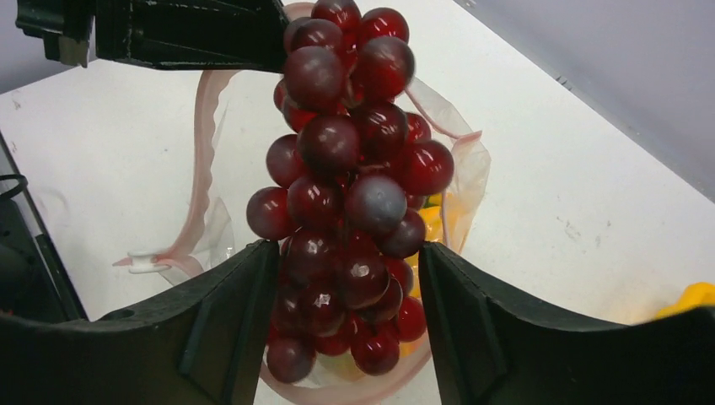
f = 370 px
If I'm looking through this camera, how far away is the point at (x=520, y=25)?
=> ~62.8 centimeters
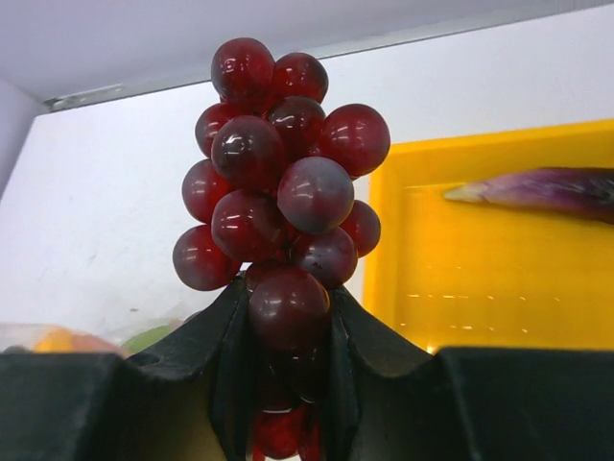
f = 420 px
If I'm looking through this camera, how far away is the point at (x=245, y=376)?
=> ~10.5 centimeters
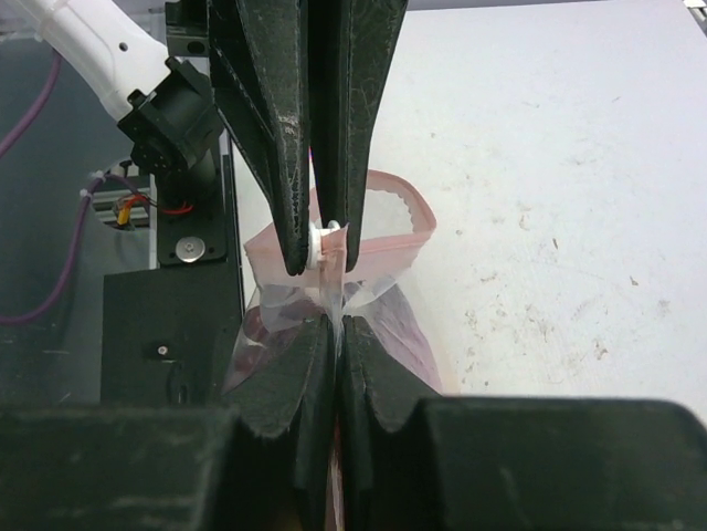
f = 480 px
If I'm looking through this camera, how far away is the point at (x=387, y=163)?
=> ~56.9 centimeters
